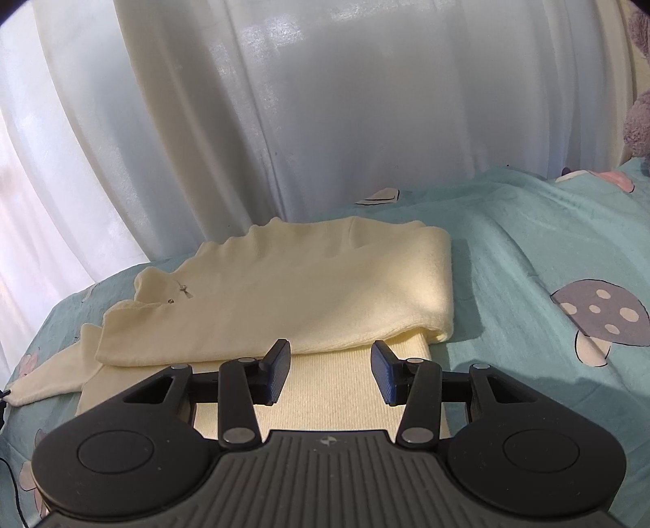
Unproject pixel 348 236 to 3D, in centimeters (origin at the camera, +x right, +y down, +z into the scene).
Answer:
(2.4, -4.5, 34.2)

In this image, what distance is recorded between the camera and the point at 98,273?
60.0 cm

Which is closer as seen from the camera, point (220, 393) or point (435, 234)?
point (220, 393)

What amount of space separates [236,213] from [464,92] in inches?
17.48

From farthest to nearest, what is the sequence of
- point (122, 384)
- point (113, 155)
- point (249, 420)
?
point (113, 155) > point (122, 384) > point (249, 420)

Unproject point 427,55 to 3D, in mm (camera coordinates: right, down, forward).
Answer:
(157, -346, 363)

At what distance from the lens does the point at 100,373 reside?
28.7 centimetres

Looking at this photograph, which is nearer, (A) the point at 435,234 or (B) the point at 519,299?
(B) the point at 519,299

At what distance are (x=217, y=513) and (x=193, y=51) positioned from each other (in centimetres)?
52.4

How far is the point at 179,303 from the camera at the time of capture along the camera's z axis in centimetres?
34.5

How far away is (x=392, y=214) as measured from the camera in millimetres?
371

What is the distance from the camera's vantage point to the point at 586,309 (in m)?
0.175

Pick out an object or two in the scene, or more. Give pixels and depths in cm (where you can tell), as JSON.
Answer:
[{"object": "black cable", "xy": [15, 483]}, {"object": "purple plush toy", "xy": [640, 129]}, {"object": "teal bed sheet", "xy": [528, 252], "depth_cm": 24.4}, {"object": "cream knit sweater", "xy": [292, 284], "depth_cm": 31.2}]

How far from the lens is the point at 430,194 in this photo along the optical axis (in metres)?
0.405

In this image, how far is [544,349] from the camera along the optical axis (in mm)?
167

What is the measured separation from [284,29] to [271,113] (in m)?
0.144

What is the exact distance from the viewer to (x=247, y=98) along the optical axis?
411 mm

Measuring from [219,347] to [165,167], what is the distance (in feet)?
1.214
